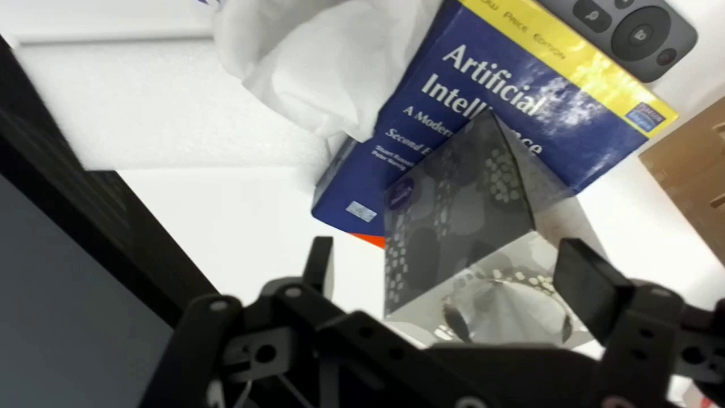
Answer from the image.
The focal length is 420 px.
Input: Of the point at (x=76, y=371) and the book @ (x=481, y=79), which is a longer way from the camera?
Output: point at (x=76, y=371)
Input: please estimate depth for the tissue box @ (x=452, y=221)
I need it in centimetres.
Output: 24.7
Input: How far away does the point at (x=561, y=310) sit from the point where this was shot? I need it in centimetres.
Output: 21.7
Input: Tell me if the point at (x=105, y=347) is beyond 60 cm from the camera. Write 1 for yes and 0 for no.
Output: 1
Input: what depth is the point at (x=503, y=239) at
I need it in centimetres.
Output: 20.1
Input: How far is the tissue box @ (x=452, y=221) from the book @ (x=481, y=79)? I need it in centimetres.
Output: 10.9
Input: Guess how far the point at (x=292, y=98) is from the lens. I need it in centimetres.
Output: 28.4
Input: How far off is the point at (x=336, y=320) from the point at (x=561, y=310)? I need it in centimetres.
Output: 16.6
